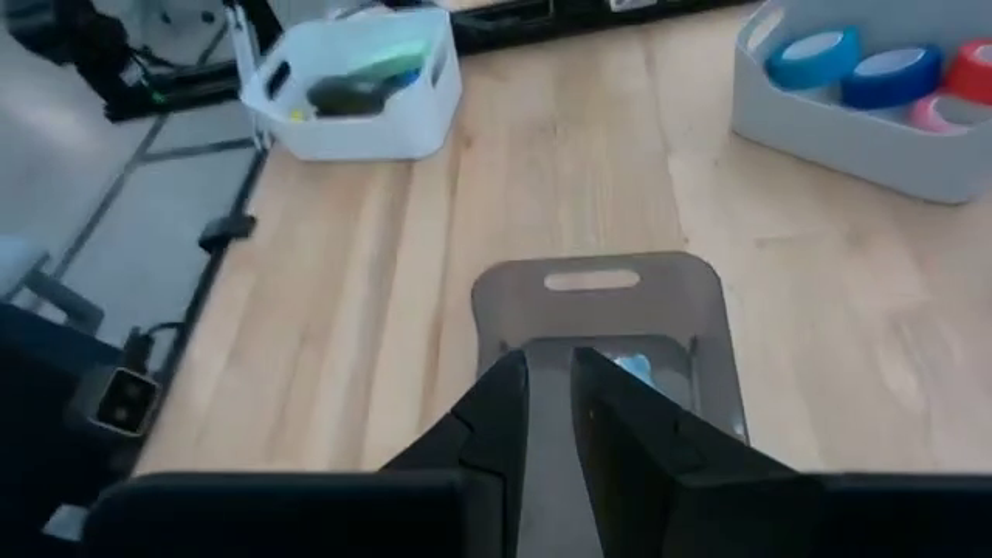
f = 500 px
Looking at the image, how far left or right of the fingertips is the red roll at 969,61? That's 12.3 inches to the right.
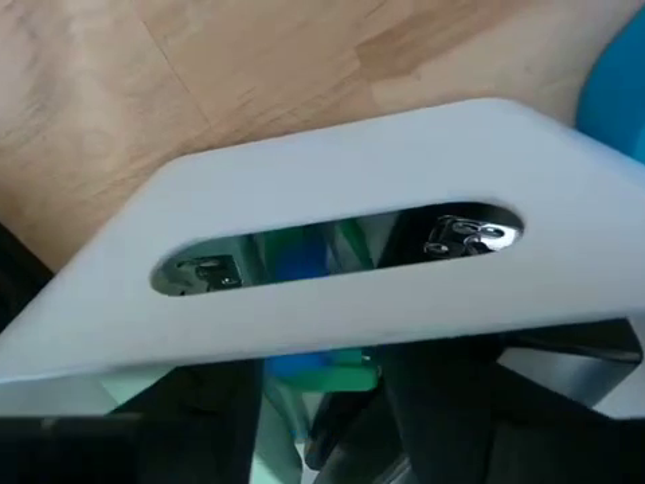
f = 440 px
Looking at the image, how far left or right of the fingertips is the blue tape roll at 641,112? That's 2.8 inches to the right.
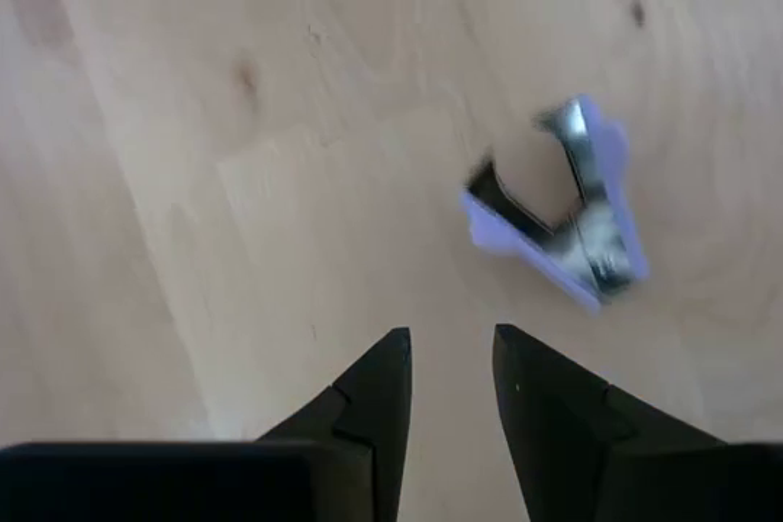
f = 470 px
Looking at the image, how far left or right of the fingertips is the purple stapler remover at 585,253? That's 1.6 inches to the right.
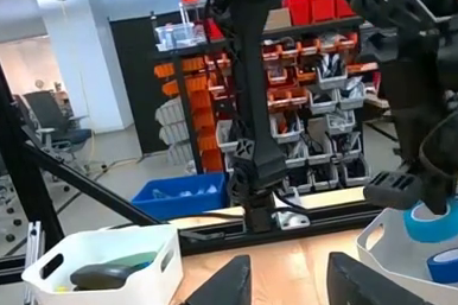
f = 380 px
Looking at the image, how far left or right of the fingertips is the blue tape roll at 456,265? That's 9.2 inches to the right.
